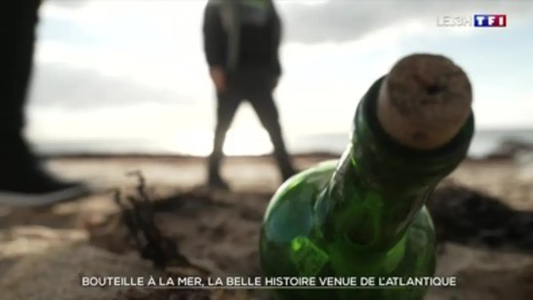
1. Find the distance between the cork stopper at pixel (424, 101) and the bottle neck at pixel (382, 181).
About 3cm.
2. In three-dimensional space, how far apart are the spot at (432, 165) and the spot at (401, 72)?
About 2cm.
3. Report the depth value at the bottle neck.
About 28cm.
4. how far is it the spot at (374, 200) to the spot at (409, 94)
About 4cm.
